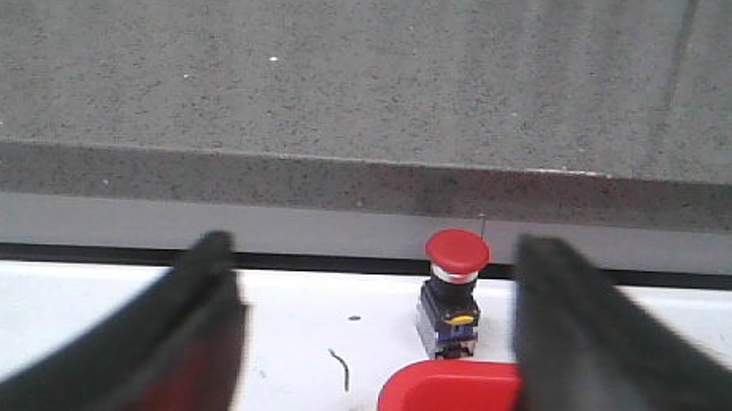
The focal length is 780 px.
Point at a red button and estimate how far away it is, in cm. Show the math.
Pixel: (459, 251)
Edge pixels: (426, 251), (489, 251)
Apparent size = 489 - 426 = 63 px
Physical size ≈ 3.8 cm
Depth = focal length · physical size / apparent size = 780 · 3.8 / 63 = 47.0 cm
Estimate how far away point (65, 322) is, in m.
0.495
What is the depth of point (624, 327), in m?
0.089
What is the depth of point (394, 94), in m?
0.608
